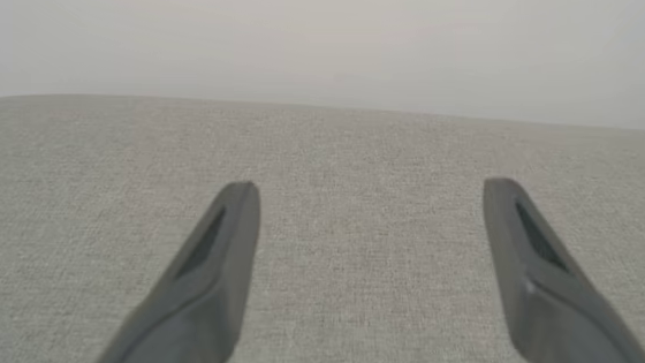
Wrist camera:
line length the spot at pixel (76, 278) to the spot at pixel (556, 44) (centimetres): 54
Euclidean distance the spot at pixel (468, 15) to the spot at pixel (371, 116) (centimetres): 22
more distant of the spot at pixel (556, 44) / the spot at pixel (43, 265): spot at pixel (556, 44)
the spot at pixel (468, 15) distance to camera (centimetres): 59
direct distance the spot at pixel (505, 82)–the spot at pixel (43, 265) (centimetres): 51
